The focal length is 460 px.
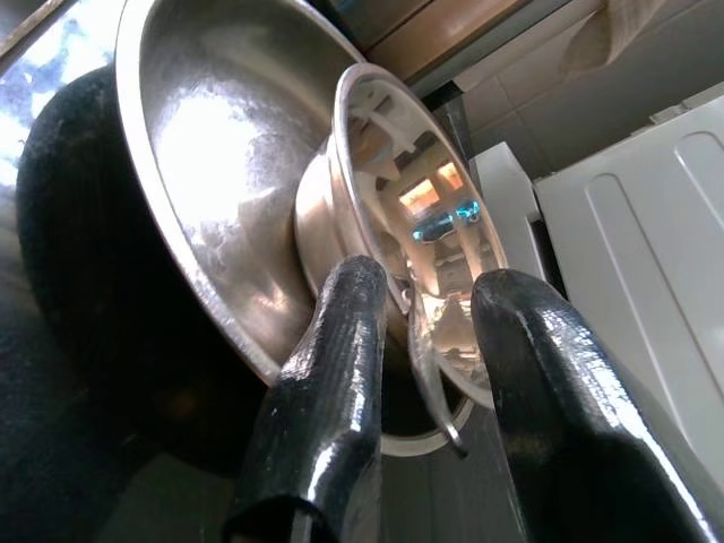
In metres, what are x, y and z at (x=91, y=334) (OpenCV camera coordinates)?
(-0.061, 0.015, 0.101)

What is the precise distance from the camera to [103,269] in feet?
0.360

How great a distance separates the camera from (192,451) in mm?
109

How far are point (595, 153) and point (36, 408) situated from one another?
0.538 metres

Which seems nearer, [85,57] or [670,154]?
[85,57]

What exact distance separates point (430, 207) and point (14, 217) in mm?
176

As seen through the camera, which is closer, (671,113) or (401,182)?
(401,182)

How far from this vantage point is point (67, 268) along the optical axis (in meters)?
0.103

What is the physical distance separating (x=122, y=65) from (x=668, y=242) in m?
0.437

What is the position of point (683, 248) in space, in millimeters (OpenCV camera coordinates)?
(277, -16, 383)

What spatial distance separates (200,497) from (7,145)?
0.304ft

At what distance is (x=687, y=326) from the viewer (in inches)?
13.94

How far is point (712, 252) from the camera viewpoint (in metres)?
0.367

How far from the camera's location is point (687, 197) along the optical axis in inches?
15.79

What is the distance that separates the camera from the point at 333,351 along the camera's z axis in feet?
0.216

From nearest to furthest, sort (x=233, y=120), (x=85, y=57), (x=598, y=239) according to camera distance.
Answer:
(x=85, y=57) → (x=233, y=120) → (x=598, y=239)

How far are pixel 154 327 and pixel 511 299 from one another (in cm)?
8.6

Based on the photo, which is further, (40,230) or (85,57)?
(85,57)

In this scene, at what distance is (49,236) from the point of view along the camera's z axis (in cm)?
10.3

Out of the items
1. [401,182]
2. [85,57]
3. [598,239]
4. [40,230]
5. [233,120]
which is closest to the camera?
[40,230]

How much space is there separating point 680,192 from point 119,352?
0.469 metres

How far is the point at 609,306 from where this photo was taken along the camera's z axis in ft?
1.313

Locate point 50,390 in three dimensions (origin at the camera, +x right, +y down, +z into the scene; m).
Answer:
(-0.063, 0.025, 0.090)
